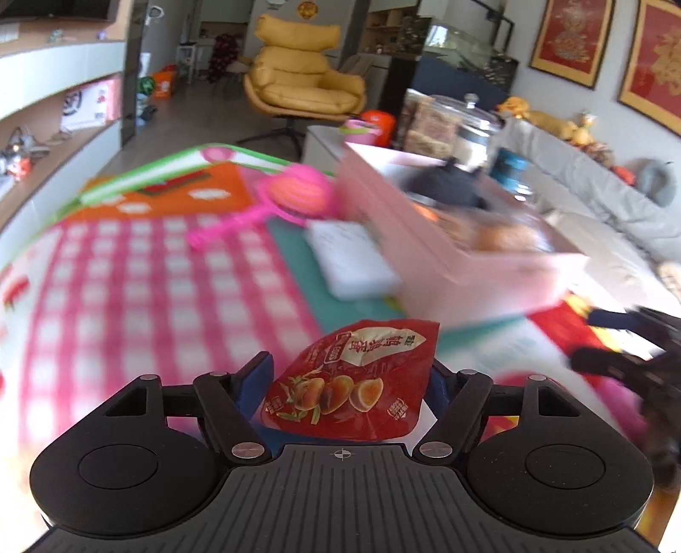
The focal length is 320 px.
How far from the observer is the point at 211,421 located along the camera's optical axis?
0.068 metres

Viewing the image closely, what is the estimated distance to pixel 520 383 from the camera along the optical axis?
197mm

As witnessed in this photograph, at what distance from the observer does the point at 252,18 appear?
12.318 ft

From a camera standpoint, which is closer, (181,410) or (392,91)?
(181,410)

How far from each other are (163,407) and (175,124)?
2777mm

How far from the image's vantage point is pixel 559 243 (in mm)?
279

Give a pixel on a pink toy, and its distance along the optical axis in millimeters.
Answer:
(294, 196), 278 millimeters

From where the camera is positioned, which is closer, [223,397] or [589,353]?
[223,397]

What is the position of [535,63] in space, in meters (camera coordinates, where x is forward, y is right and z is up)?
(1.797, 1.601, 1.789)

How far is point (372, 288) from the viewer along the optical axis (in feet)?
0.743

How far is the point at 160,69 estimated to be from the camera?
2.904 m

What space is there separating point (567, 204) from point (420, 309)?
5.163 ft

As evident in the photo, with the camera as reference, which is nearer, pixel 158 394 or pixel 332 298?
pixel 158 394

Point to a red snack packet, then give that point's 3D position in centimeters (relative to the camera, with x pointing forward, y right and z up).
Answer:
(353, 379), at (12.9, 0.5, -4.1)

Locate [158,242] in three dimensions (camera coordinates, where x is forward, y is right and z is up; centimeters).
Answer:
(22.1, -14.4, 3.0)

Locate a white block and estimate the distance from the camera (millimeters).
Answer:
(353, 260), 233 millimeters

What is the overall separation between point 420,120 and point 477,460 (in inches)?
38.13

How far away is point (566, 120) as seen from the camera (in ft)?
5.596

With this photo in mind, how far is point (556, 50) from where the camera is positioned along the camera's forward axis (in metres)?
1.571

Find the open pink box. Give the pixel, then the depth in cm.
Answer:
(460, 255), 17.6 cm

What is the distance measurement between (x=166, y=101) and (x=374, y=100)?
2.359 metres
